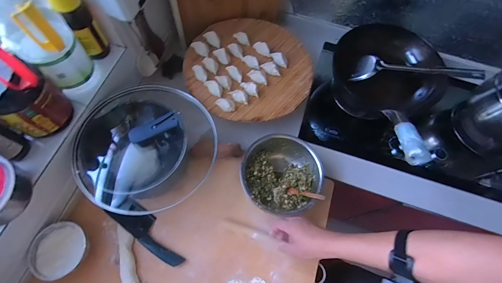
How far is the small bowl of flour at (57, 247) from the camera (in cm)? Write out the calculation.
Opposite edges: (57, 222), (57, 279)
Physical size: about 13.4 cm
Size in the image = 279 - 222 = 57 px
Focal length: about 250 px
Depth = focal length * physical size / size in the image = 250 * 13.4 / 57 = 58.8 cm
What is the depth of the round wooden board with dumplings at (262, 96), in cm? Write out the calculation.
Opposite edges: (182, 70), (313, 70)
Physical size: about 39.4 cm
Size in the image = 313 - 182 = 131 px
Depth = focal length * physical size / size in the image = 250 * 39.4 / 131 = 75.2 cm
